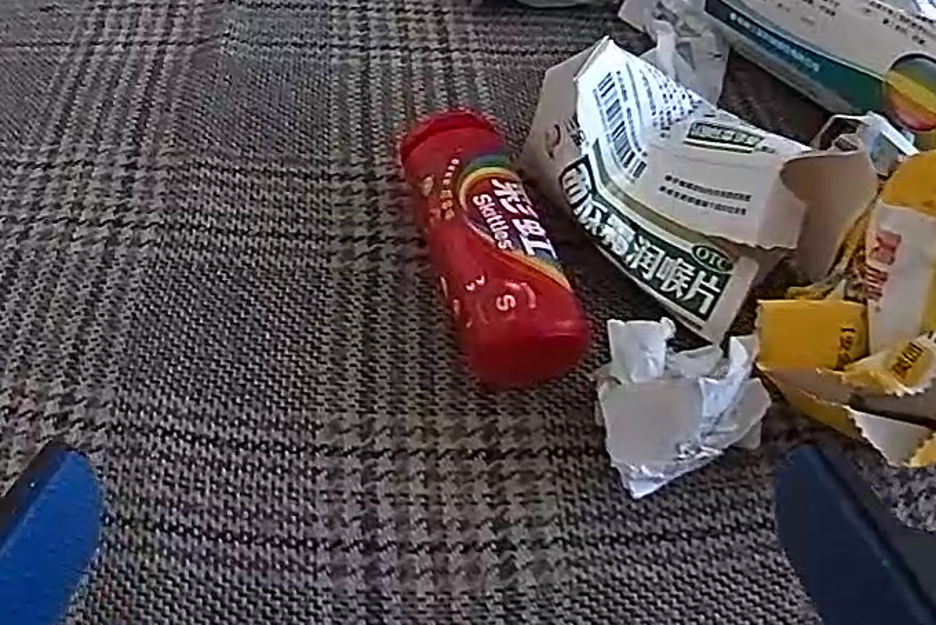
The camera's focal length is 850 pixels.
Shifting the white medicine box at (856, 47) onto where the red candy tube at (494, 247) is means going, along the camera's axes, 5.6 inches to the left, 2.8 inches down and 1.9 inches back.
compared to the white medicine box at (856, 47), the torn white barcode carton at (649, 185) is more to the left in this shot.
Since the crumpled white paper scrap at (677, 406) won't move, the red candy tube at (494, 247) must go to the right in the image to meet it.
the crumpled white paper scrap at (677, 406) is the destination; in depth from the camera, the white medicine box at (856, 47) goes closer
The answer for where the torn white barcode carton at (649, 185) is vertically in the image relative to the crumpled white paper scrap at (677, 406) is up.
